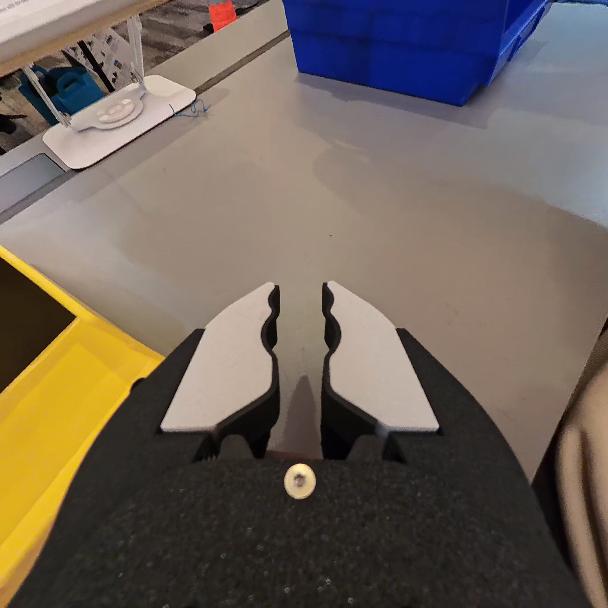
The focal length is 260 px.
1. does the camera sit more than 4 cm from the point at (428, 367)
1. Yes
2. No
1.
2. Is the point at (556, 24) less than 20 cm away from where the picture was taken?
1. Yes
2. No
2.
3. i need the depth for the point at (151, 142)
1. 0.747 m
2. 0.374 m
2.
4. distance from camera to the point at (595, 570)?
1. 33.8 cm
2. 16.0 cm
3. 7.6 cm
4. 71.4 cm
2.
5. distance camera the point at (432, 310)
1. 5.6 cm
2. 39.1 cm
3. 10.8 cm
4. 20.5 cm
4.
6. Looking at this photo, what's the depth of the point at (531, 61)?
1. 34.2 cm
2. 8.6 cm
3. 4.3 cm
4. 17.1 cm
1.
